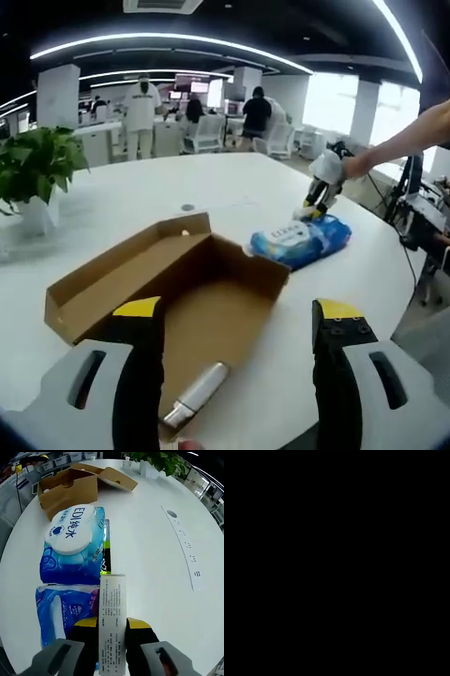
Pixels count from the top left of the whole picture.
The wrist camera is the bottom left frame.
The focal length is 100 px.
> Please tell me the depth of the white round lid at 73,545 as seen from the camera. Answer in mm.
About 111 mm.
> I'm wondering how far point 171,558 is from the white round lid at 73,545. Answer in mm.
That's roughly 197 mm.
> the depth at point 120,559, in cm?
18.3 cm.
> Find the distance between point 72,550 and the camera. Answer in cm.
Close to 10.9 cm.
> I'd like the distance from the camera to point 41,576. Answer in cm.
That's 11.8 cm.
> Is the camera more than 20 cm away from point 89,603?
no
